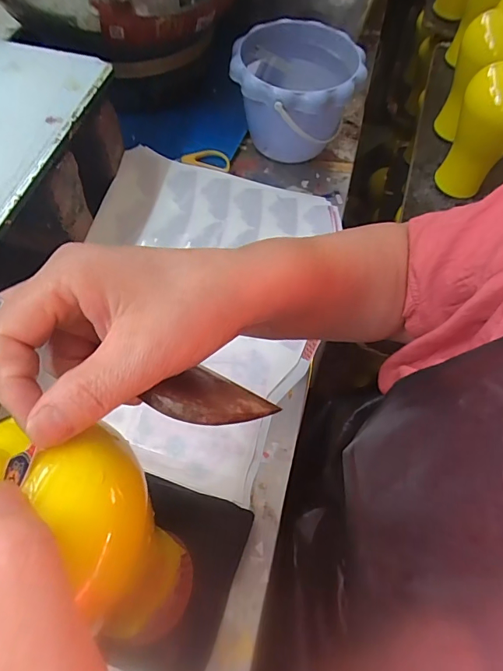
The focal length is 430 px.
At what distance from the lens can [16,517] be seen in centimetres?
14.6

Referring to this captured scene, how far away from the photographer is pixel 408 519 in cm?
23.2

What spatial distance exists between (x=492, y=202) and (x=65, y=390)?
27.0 cm

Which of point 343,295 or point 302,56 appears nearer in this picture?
point 343,295

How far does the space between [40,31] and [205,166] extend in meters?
0.23

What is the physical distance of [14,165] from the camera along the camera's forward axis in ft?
1.23

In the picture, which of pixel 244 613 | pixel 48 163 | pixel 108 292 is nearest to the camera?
pixel 108 292

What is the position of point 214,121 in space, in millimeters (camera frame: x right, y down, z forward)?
(-52, -302, 614)

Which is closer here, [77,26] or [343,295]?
[343,295]

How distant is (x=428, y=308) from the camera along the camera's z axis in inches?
12.22

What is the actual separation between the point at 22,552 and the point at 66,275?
0.10 meters

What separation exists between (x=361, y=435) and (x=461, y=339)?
0.10m

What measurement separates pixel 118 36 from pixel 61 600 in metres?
0.52

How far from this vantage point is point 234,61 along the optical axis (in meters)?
0.50

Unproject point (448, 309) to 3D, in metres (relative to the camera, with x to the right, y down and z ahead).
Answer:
(0.140, -0.019, 0.308)

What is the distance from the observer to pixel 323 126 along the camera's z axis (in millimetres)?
516

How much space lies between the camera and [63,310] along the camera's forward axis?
0.585 ft

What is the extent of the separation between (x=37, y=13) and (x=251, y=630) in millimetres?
617

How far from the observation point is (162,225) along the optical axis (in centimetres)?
51.6

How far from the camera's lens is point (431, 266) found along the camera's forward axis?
0.974 feet

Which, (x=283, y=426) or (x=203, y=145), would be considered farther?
(x=203, y=145)

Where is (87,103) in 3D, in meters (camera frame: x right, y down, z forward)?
(-0.157, -0.223, 0.416)

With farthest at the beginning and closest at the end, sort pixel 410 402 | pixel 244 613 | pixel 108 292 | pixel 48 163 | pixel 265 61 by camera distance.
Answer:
pixel 265 61 → pixel 48 163 → pixel 244 613 → pixel 410 402 → pixel 108 292
